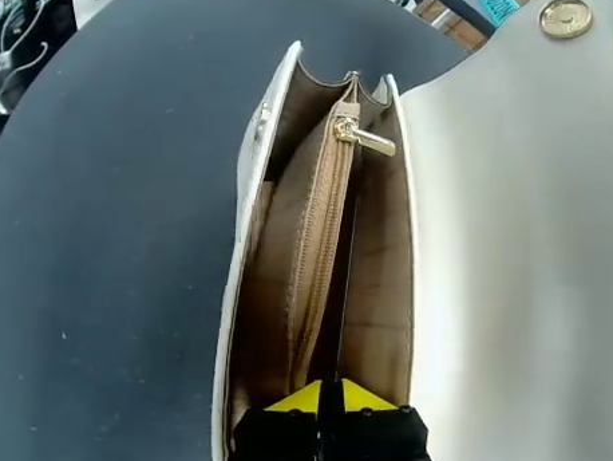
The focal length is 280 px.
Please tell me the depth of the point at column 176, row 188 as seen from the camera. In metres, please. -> 0.185 m.
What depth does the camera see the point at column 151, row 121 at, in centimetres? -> The camera is 19.1 cm from the point at column 151, row 121.
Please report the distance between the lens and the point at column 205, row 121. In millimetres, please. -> Roughly 206 mm.
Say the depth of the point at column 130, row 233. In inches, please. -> The camera is 6.5 in from the point at column 130, row 233.
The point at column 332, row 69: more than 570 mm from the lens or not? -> No
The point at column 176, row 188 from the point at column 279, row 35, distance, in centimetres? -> Somewhere around 21.0 cm.
